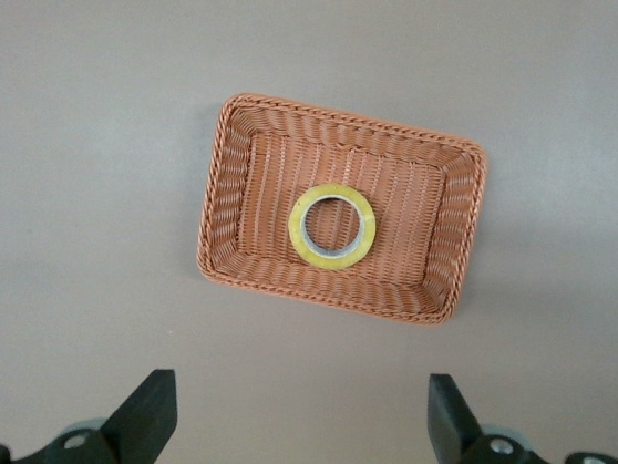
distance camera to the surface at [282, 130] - 58.6 centimeters.
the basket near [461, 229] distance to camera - 54.6 centimeters.
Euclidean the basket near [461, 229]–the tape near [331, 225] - 17.6 centimeters.
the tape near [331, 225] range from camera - 61.0 centimeters.
